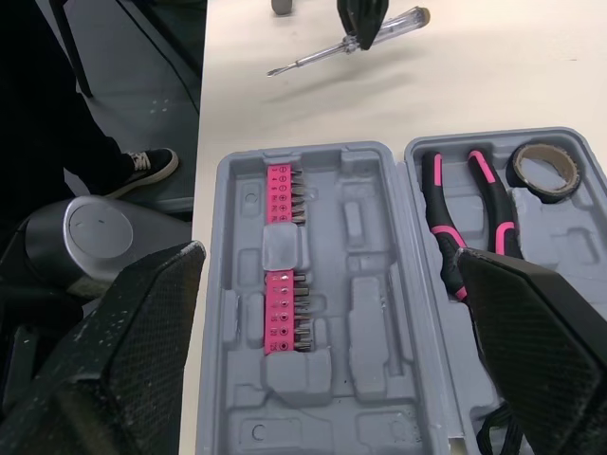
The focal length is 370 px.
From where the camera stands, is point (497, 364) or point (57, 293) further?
point (57, 293)

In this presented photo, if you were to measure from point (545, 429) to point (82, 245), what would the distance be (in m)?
0.336

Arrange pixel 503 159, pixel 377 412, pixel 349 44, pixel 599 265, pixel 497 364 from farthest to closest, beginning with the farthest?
pixel 349 44 > pixel 503 159 > pixel 599 265 > pixel 377 412 > pixel 497 364

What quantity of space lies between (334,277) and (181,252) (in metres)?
0.143

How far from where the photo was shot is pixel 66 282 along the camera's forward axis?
0.310 m

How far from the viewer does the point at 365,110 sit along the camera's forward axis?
28.8cm

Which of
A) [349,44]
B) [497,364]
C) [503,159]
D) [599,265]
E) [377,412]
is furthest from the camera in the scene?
[349,44]

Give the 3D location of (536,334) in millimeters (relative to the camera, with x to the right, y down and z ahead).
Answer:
(43, 19, 67)

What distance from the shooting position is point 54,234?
1.010 ft

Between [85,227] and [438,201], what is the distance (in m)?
0.286

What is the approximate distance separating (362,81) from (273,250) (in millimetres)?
169

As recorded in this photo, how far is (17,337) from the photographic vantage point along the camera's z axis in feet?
0.828

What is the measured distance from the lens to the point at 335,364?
0.196 metres

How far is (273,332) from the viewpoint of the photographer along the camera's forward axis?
0.664ft

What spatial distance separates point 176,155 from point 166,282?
4.011 feet

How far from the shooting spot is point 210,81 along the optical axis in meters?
0.325

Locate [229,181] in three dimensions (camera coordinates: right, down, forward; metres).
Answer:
(-0.049, -0.034, 0.255)

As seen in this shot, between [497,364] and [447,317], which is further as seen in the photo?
[447,317]

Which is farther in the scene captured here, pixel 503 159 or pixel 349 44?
pixel 349 44

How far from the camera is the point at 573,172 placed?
0.767 ft

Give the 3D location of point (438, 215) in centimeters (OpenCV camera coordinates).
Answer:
(8.4, -0.9, 22.4)

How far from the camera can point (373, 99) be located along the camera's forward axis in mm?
292

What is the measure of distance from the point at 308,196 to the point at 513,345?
186mm
